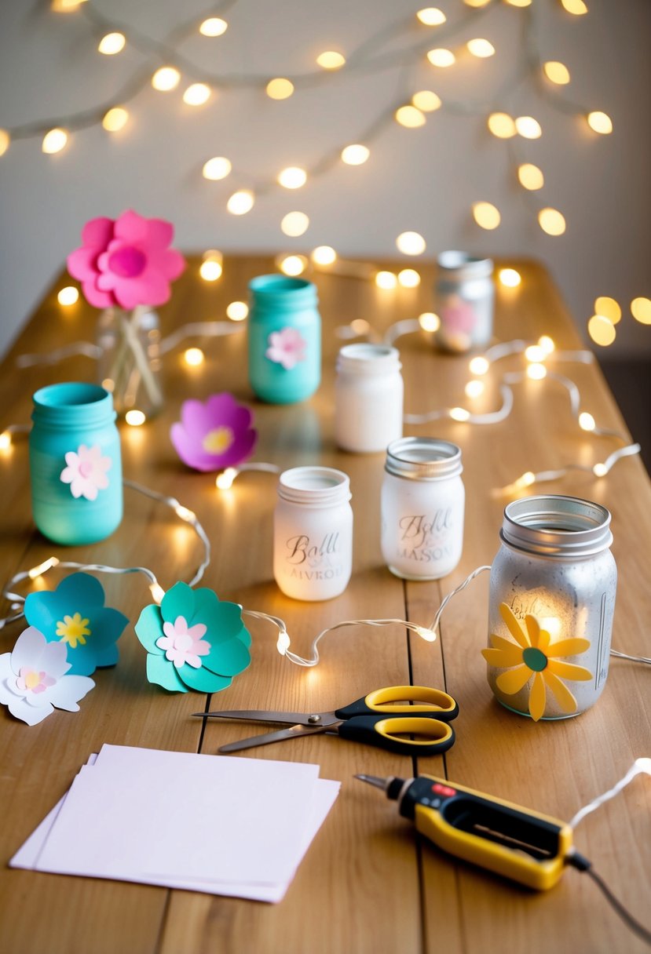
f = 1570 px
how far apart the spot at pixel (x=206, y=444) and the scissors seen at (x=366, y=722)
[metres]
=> approximately 0.480 m
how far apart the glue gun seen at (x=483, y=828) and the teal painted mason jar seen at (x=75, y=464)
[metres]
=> approximately 0.474 m
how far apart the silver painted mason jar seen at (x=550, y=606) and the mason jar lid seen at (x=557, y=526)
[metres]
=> approximately 0.062 m
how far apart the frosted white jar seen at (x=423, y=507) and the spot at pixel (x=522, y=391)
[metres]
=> approximately 0.476 m
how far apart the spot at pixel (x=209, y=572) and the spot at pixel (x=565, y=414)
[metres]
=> approximately 0.481 m
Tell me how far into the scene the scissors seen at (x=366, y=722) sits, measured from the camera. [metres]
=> approximately 0.996 m
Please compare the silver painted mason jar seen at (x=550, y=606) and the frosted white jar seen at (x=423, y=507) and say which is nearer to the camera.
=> the silver painted mason jar
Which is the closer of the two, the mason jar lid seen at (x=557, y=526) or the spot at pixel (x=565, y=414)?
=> the mason jar lid seen at (x=557, y=526)
